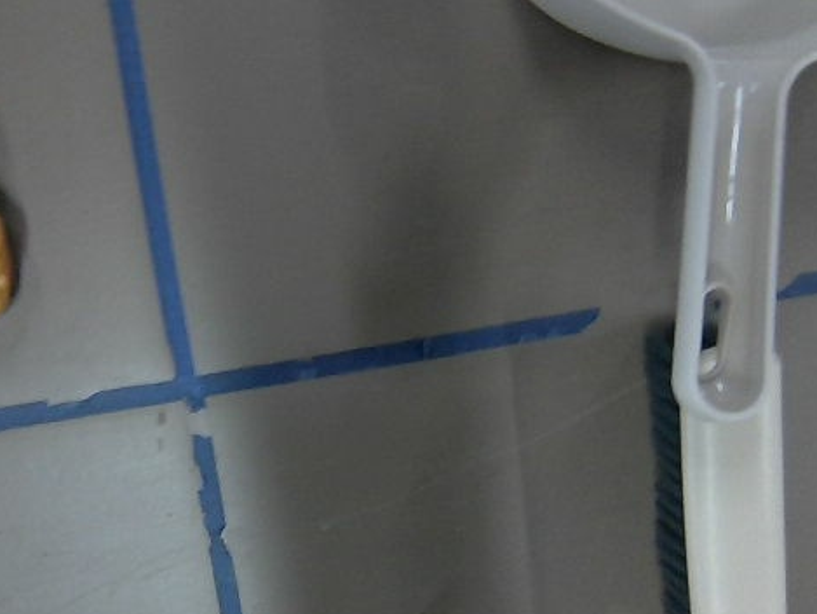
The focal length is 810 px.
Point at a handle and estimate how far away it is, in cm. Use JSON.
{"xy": [730, 241], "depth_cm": 28.4}
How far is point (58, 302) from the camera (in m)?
0.35
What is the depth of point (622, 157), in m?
0.35
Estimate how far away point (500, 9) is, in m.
0.34
